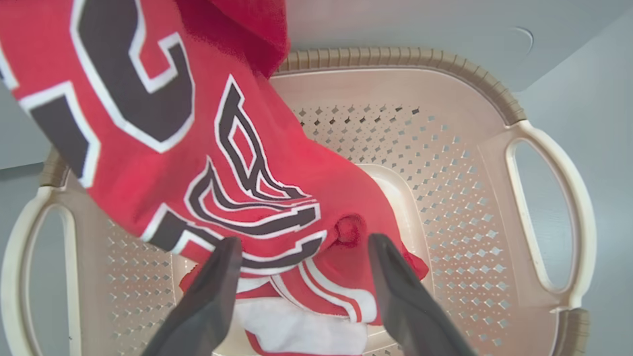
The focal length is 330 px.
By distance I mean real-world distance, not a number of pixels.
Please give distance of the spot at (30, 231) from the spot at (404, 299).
Roughly 173mm in a straight line.
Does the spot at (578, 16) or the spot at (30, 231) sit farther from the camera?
The spot at (578, 16) is the farther one.
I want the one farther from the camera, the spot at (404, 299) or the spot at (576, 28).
The spot at (576, 28) lies farther out.
